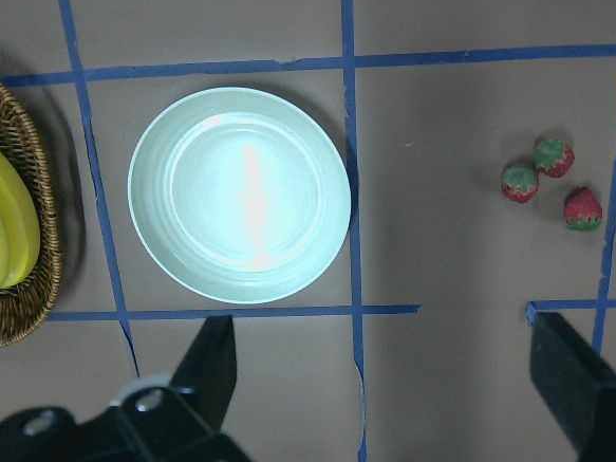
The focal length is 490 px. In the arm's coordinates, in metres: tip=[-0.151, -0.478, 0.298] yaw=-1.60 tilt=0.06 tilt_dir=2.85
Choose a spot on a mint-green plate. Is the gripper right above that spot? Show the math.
Mint-green plate: at (238, 189)
Going straight down, the gripper lands at: (371, 163)
Error right in the image ≈ -0.123 m
Error up in the image ≈ -0.023 m
Image right, in the arm's axes = (cos(yaw), sin(yaw)) = (cos(-1.60), sin(-1.60)) = (-0.029, -1.000)
Image up, in the arm's axes = (-sin(yaw), cos(yaw)) = (1.000, -0.029)
Move = error right × image right + error up × image up = -0.123 × (-0.029, -1.000) + (-0.023) × (1.000, -0.029) = (-0.019, 0.124) m
New position = tip + move = (-0.151, -0.478) + (-0.019, 0.124) = (-0.170, -0.354) m
Length of the move = √((-0.019)² + 0.124²) = 0.125 m
Lined up (within 0.02 m)? 0.125 ≥ 0.02, so no
